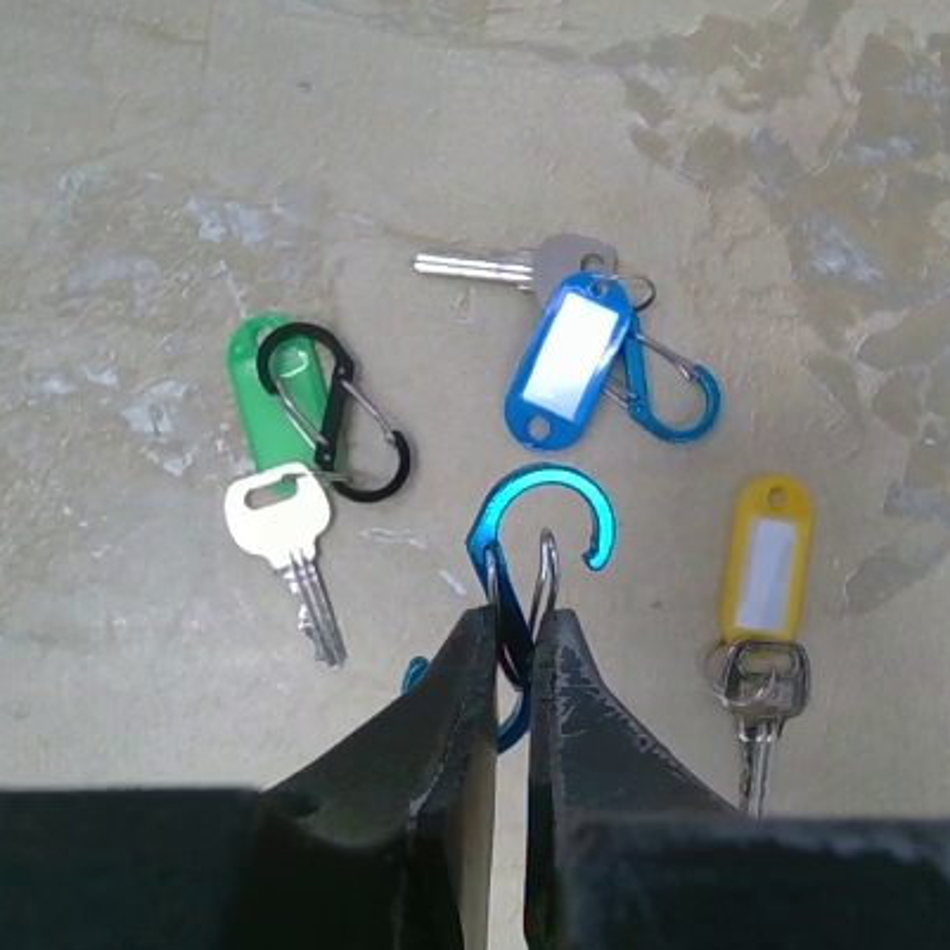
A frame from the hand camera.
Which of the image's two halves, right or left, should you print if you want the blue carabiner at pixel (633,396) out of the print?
Left.

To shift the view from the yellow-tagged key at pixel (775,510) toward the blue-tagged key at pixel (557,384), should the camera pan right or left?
Left.

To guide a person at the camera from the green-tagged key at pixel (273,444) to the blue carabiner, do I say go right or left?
Right.

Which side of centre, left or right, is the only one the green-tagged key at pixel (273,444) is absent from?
Right.

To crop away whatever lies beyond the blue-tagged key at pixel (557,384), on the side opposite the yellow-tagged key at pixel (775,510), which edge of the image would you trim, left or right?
Left.

